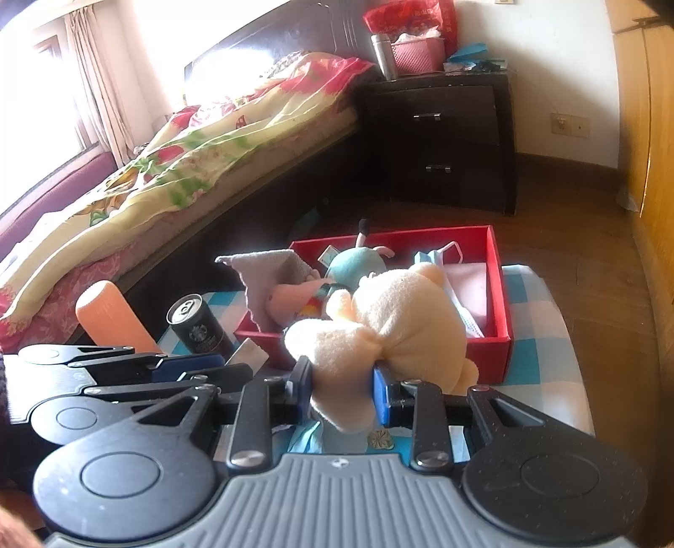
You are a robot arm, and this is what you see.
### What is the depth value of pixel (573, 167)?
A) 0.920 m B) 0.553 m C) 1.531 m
A)

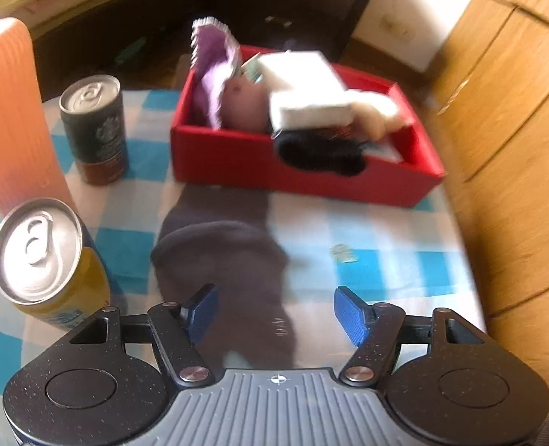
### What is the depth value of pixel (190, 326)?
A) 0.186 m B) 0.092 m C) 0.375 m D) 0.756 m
B)

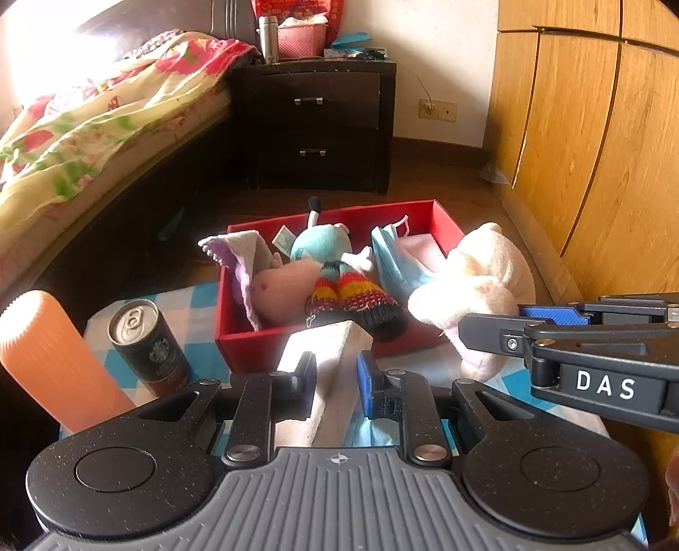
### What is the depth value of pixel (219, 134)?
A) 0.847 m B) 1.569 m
A)

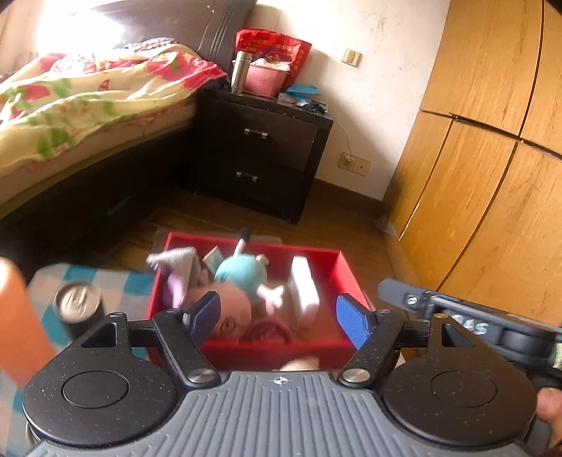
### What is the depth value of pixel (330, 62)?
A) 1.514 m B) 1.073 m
B)

